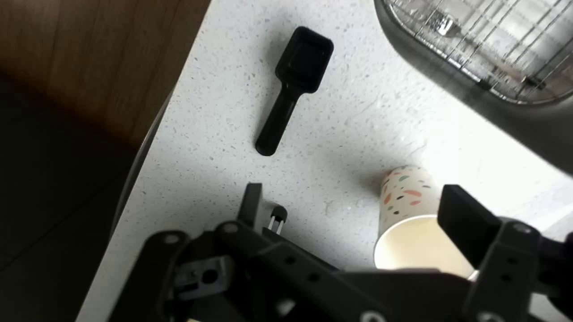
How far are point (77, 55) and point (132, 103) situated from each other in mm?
287

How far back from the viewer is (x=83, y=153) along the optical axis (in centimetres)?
130.9

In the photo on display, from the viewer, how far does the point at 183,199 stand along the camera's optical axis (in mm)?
438

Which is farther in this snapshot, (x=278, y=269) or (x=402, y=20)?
(x=402, y=20)

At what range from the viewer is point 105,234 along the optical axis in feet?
3.500

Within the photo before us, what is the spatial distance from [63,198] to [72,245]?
0.196 meters

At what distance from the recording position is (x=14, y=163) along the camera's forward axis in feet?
3.570

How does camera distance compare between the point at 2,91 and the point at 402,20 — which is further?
the point at 2,91

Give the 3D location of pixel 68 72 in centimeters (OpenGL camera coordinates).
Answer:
(-95.7, 39.0, -142.7)

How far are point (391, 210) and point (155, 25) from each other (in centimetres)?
129.7

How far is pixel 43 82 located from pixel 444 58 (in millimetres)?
1653

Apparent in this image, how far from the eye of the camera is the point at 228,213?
1.442ft

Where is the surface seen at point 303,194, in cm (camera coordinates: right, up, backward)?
(1.7, -4.0, -40.6)

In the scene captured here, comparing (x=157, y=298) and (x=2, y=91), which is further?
(x=2, y=91)

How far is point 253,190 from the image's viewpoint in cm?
14.6

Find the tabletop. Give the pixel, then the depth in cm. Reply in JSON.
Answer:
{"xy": [344, 139], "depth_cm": 36.2}

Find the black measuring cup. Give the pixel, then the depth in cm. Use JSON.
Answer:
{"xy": [301, 67], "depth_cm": 31.0}

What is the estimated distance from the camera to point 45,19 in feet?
4.398

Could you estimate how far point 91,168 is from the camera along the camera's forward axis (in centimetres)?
126.9
